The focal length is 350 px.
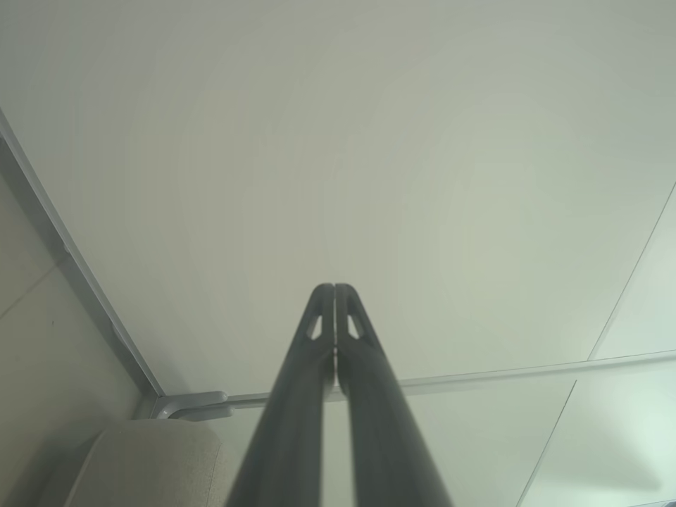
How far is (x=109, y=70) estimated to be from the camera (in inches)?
19.66

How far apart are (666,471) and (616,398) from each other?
786 mm

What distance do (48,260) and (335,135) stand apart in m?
0.63

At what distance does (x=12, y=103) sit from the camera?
0.51 meters

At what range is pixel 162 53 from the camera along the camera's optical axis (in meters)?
0.49

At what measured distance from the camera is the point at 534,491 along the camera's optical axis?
1.33m

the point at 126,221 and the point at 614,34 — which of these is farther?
the point at 126,221

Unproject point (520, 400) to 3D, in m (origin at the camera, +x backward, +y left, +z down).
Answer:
(-0.989, -0.546, 0.438)

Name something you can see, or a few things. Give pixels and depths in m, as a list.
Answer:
- pale panel (382, 141): 0.578 m

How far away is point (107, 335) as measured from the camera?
32.81 inches

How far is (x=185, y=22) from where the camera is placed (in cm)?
47.6

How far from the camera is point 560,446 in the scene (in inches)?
44.71

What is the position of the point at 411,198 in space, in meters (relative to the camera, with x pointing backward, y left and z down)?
(-0.636, -0.136, -0.101)

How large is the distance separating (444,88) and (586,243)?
1.470 feet

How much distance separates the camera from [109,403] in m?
0.81

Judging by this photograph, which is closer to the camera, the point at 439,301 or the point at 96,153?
the point at 96,153

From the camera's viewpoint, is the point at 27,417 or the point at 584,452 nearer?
the point at 27,417

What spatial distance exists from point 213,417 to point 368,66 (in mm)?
964
